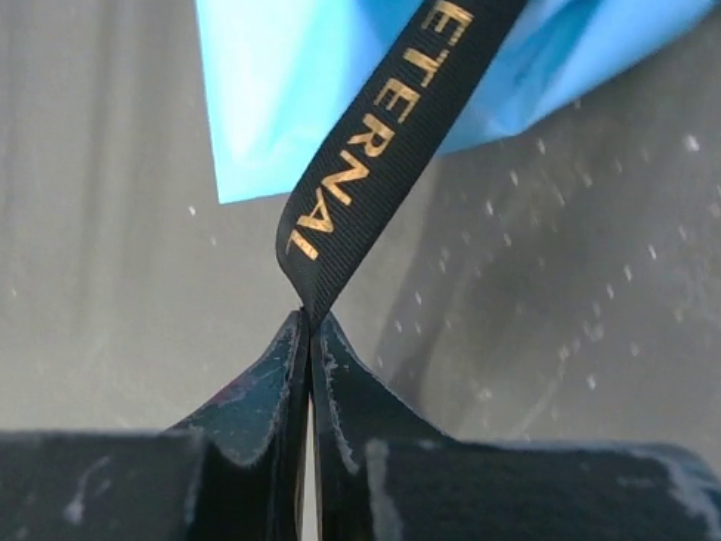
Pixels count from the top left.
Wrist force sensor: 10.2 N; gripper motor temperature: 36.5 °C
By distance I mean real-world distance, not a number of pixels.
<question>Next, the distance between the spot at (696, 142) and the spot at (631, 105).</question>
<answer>1.9 centimeters.</answer>
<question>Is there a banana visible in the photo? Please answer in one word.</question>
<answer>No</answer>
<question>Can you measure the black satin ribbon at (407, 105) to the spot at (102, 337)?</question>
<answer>22.2 centimeters.</answer>
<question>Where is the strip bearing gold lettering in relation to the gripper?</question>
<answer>The strip is held between the tips of the gripper's two fingers.</answer>
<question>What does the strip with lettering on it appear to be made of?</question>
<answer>It appears to be made of ribbed woven fabric.</answer>
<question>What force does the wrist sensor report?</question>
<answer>10.2 N</answer>
